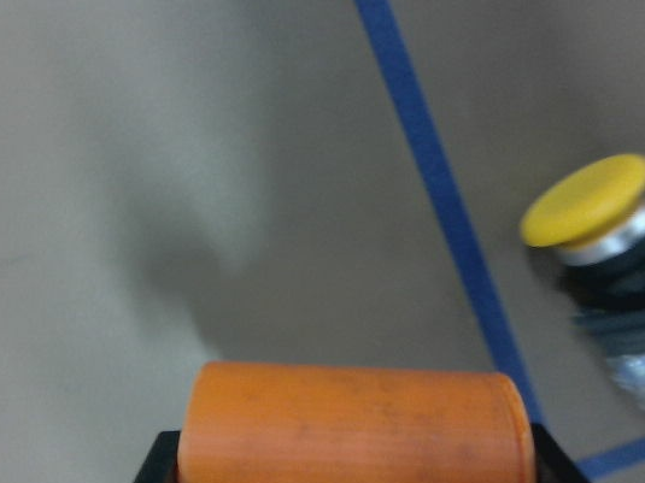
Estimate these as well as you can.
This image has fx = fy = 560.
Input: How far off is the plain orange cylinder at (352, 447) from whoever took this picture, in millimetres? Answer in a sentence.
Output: The distance between the lens and the plain orange cylinder at (352, 447) is 131 mm.
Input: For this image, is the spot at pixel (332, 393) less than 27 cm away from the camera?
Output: Yep
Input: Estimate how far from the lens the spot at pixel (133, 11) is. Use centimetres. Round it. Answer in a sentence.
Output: From where the picture was taken, the spot at pixel (133, 11) is about 18 cm away.
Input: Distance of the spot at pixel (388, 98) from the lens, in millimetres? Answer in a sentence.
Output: In camera coordinates, the spot at pixel (388, 98) has a depth of 185 mm.
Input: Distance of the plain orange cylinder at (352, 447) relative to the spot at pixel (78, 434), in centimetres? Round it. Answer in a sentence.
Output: Taking depth into account, the spot at pixel (78, 434) and the plain orange cylinder at (352, 447) are 12 cm apart.
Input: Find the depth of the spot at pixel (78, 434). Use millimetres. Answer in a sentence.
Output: Along the camera's viewing axis, the spot at pixel (78, 434) is 201 mm out.
